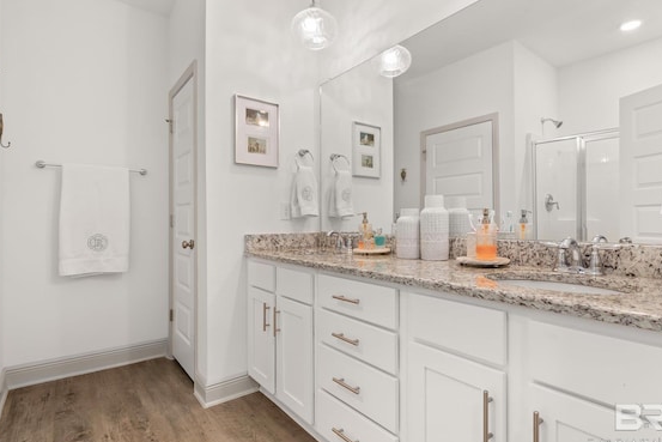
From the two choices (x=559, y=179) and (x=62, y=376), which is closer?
(x=559, y=179)

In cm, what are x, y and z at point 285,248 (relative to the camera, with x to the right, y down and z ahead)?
(-29, 18, 240)

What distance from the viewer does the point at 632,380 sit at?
2.23 ft

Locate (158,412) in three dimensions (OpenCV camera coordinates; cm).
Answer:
(-92, 103, 205)

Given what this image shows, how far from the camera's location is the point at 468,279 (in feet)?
3.50

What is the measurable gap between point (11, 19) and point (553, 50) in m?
3.10

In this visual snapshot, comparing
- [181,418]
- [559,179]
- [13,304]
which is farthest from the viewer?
[13,304]

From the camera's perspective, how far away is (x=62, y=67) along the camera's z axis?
2627 millimetres

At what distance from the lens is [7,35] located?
2.46m

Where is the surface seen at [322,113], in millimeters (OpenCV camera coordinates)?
(-51, -739, 2577)

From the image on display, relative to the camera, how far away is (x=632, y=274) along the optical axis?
1.13m

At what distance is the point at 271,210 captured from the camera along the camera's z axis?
2379 mm

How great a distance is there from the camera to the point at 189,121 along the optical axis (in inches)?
98.2

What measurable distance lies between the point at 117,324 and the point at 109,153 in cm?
122

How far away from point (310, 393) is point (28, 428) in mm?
1469

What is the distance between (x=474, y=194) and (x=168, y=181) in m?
2.32

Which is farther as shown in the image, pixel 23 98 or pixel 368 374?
pixel 23 98

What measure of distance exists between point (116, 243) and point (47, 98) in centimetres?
103

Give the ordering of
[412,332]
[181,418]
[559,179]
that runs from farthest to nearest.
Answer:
[181,418], [559,179], [412,332]

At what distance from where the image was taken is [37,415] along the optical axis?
6.76 feet

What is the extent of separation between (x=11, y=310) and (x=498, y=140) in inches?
117

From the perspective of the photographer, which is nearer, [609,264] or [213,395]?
[609,264]

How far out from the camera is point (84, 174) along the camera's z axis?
261cm
